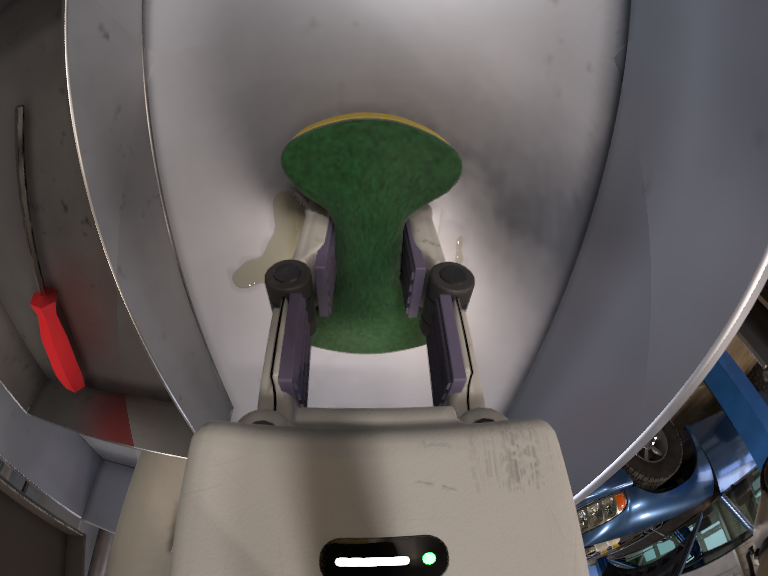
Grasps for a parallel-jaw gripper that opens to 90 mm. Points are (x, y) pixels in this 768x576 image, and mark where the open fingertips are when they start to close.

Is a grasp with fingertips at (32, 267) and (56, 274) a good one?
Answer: Yes

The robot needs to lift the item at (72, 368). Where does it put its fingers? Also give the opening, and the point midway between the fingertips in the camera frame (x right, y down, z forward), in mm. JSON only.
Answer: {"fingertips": [[23, 258], [64, 260]], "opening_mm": 48, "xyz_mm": [-216, -18, 136]}

